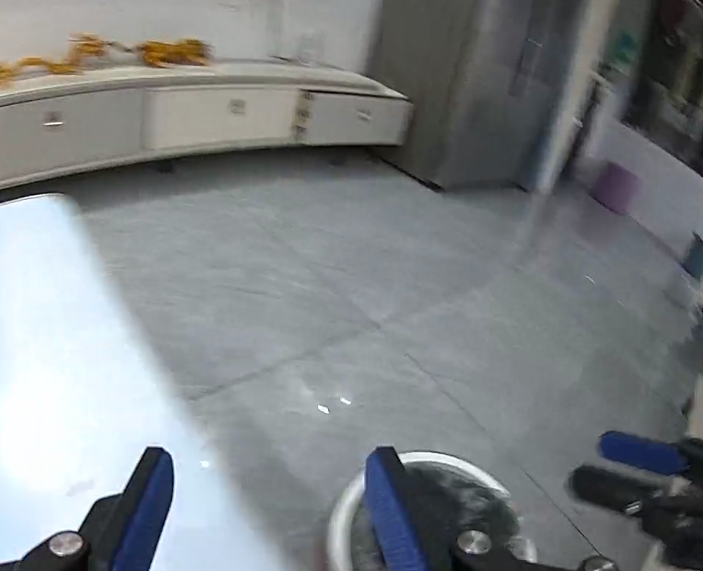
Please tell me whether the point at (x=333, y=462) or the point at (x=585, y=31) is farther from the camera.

point at (x=585, y=31)

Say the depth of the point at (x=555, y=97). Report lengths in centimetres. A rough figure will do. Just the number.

237

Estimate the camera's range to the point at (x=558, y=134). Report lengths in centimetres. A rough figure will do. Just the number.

251

